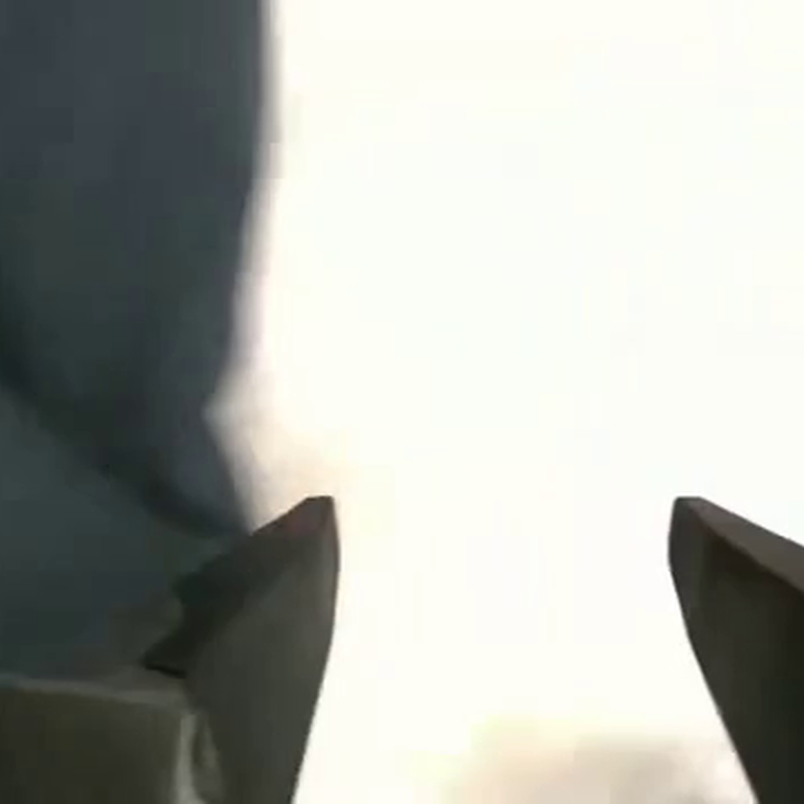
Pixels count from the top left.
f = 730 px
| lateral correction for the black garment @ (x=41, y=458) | 10.0cm left |
